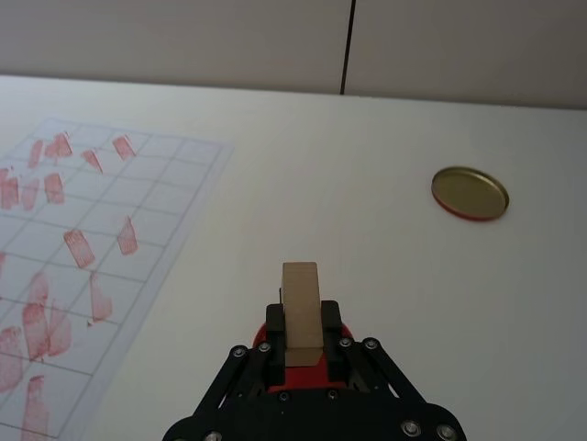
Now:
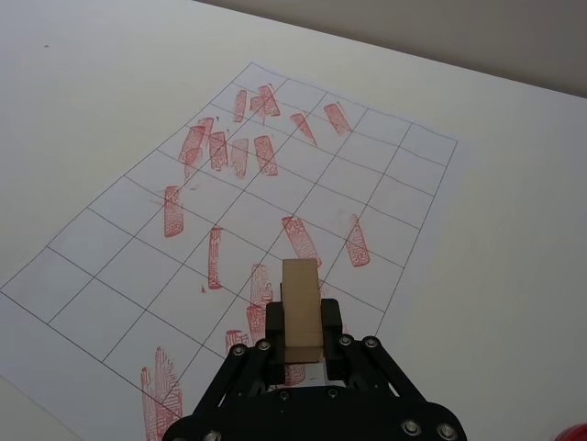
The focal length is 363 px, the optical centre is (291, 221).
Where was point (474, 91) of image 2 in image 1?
[239, 105]
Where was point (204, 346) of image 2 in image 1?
out of view
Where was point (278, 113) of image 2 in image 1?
[70, 153]
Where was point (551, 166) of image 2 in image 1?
[293, 148]
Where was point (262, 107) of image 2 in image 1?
[56, 151]
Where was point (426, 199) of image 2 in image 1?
[190, 193]
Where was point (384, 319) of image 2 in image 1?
[145, 288]
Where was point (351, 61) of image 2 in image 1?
[139, 101]
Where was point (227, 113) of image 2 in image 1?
[22, 162]
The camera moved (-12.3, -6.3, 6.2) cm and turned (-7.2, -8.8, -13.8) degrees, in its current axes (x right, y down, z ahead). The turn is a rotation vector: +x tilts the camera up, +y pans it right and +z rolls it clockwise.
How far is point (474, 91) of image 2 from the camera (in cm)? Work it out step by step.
Same point in image 1: (239, 105)
Lens distortion: small
Without the rotation = (239, 105) rotated by (7.2, 8.8, 13.8) degrees = (330, 50)
Disparity in x = 330 - 474 = -144 px
Pixels from centre = 330 - 291 = 39 px
Depth = (focal length * move right - pixels from centre * move ahead) / disparity = (363 * (-12.3) - 39 * 6.2) / (-144) = (-4464.9 - 241.8) / (-144) = -4706.7 / (-144) = 32.7 cm
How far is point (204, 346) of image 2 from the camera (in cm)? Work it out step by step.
Same point in image 1: out of view, so can't triangulate
Estimated depth: about 19.7 cm
